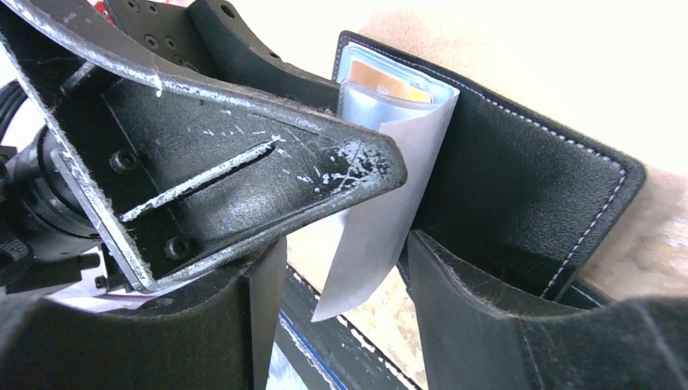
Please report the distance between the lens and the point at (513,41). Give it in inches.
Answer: 5
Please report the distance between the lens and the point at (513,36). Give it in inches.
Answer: 5
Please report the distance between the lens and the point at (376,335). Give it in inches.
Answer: 9
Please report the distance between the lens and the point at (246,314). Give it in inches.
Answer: 4
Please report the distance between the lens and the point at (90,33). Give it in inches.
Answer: 4
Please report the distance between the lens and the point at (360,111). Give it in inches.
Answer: 5
